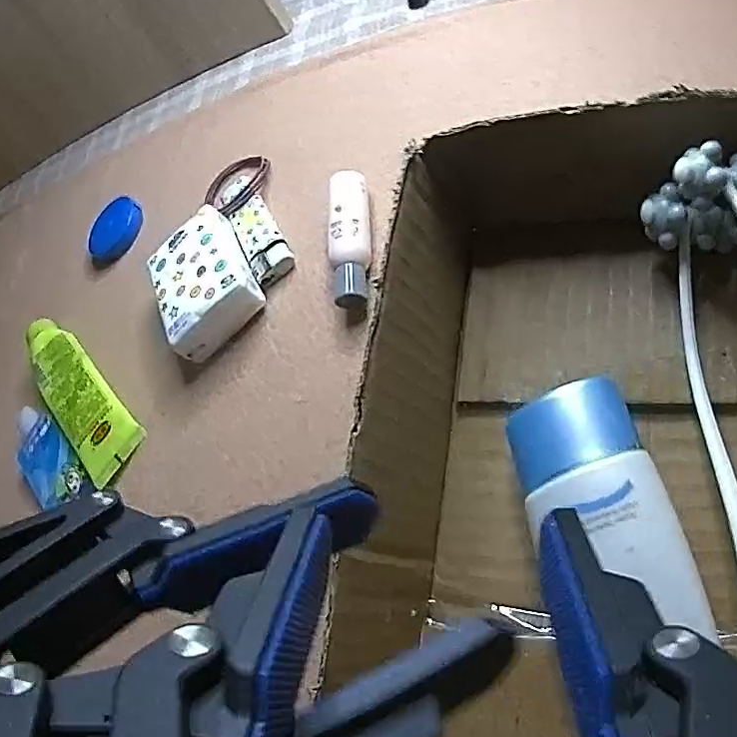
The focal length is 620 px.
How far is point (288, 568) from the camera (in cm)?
9.6
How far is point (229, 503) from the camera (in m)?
0.28
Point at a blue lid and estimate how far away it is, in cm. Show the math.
Pixel: (575, 424)
Edge pixels: (512, 453), (626, 406)
Apparent size = sqrt((626 - 512)^2 + (453 - 406)^2) = 123 px
True size: about 4.1 cm
Depth = focal length * true size / apparent size = 620 * 4.1 / 123 = 20.7 cm
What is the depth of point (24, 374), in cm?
40.1
